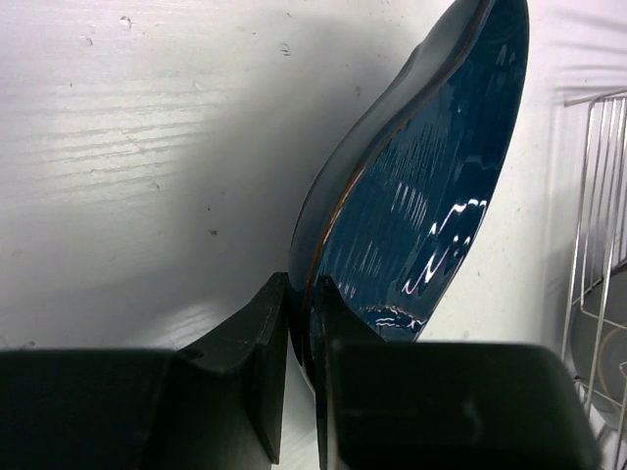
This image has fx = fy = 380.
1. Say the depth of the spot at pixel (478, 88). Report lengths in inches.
About 6.6 in.
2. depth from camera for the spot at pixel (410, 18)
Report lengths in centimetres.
Depth: 20.0 cm.
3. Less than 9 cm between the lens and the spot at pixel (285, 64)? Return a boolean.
false
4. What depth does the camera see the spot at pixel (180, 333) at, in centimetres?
That's 14.9 cm.
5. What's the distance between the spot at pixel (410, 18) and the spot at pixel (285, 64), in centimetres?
Around 8.7 cm, point to point.
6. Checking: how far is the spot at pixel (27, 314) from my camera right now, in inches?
About 4.6 in from the camera.
